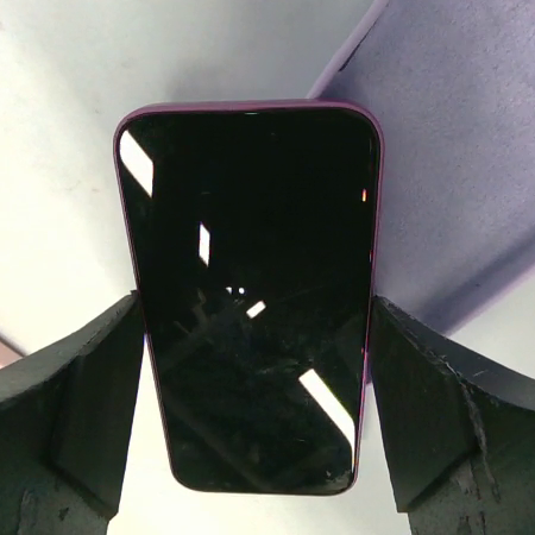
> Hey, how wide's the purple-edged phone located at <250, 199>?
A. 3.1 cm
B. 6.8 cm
B
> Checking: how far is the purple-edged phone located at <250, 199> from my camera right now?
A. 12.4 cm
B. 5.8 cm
A
